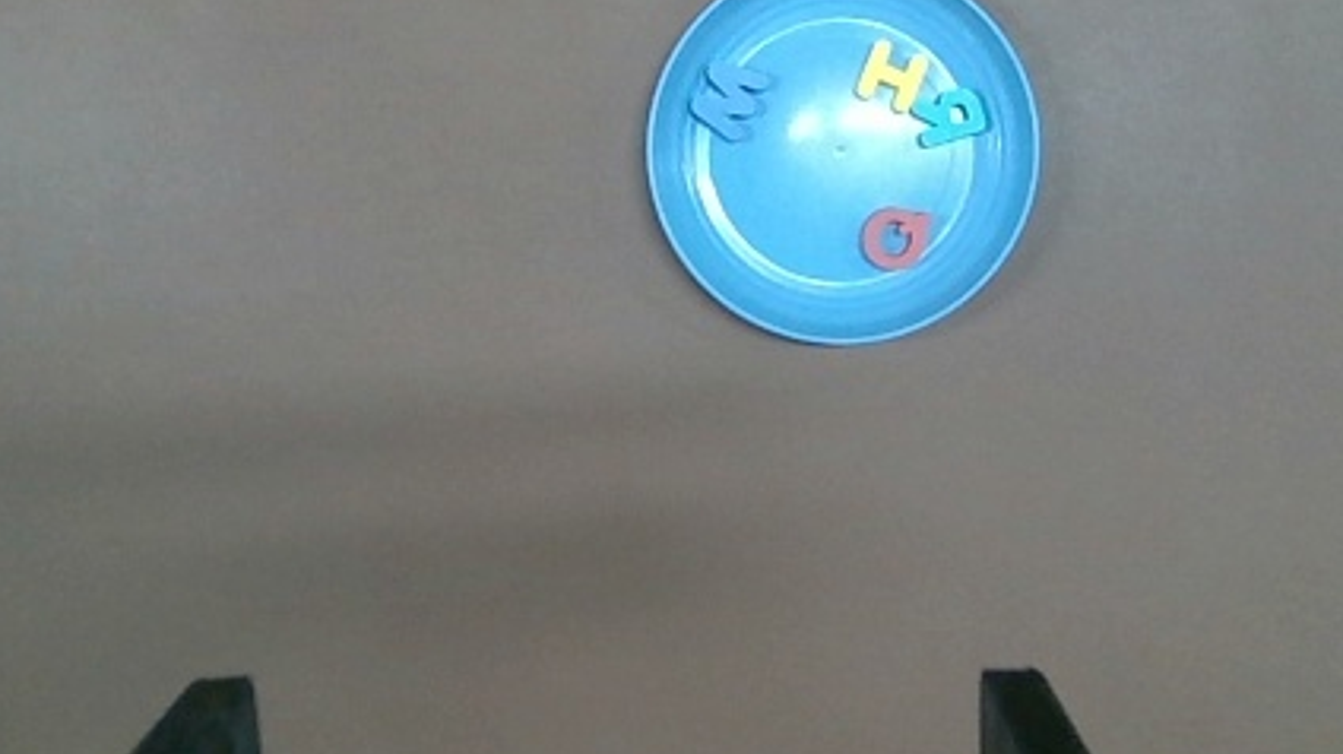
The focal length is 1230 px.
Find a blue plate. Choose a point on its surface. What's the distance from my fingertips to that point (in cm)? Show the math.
Where the fingertips would meet: at (622, 688), depth ~ 16.4 cm
Blue plate: at (840, 118), depth ~ 64.0 cm
Ahead = object depth - fingertip depth = 64.0 - 16.4 = 47.6 cm
Right of the fingertips ~ 8.3 cm
Down from the fingertips ~ -12.4 cm
Total distance = sqrt(ahead**2 + right**2 + down**2) = sqrt(47.6**2 + 8.3**2 + (-12.4)**2) = 49.9 cm
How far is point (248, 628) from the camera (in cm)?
68.0
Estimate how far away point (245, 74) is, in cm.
67.2
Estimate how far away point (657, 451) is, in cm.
65.7
